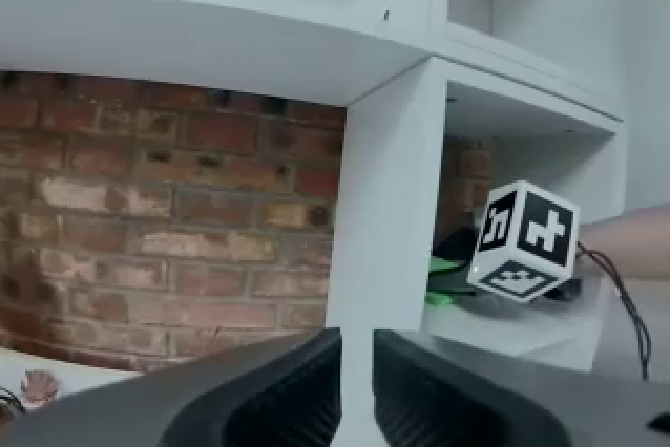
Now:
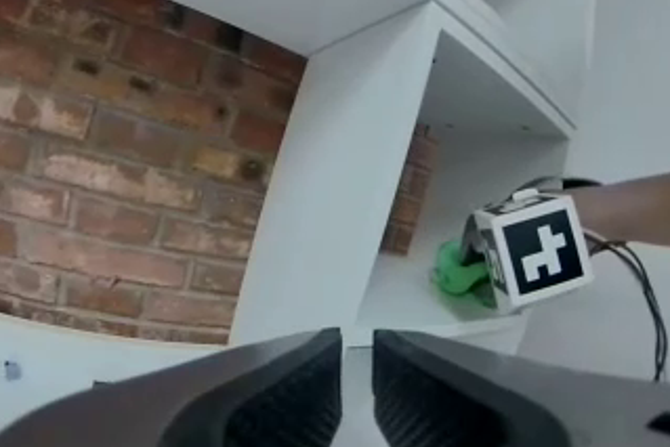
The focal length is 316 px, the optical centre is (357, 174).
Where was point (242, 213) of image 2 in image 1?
[317, 254]
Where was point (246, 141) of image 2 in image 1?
[309, 191]
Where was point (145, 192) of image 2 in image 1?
[230, 251]
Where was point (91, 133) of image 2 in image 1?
[175, 210]
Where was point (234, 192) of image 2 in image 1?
[306, 237]
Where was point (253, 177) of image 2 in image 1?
[321, 222]
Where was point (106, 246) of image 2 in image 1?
[204, 302]
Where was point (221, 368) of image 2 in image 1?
on the gripper
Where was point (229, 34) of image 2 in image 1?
[273, 103]
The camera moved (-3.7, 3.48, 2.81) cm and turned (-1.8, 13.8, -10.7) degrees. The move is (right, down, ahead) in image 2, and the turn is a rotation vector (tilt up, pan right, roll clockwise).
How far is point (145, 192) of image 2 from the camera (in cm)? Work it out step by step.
In image 1: (230, 251)
Lens distortion: too large to triangulate
Depth by eye ≈ 38.7 cm
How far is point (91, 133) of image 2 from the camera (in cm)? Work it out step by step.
In image 1: (175, 210)
Lens distortion: too large to triangulate
Depth by eye ≈ 34.1 cm
